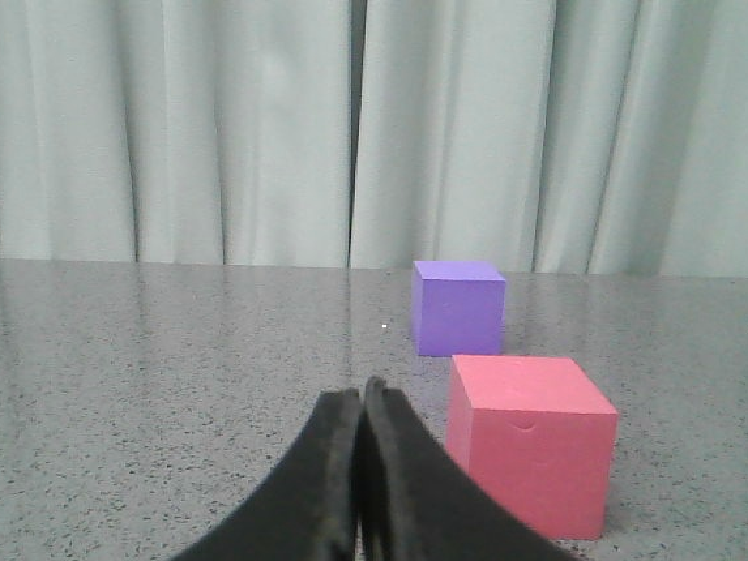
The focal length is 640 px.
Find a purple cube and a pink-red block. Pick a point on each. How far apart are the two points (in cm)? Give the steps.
Purple cube: pixel (456, 294), depth: about 46.7 cm
Pink-red block: pixel (531, 427), depth: about 26.7 cm
Gap across the image: about 5.2 cm
Depth gap = 46.7 - 26.7 = 20.0 cm
Straight-line distance = sqrt(gap across the image^2 + depth gap^2) = sqrt(5.2^2 + 20.0^2) = 20.7 cm
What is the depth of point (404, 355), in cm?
48.3
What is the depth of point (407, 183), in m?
0.724
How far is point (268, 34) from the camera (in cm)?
67.9
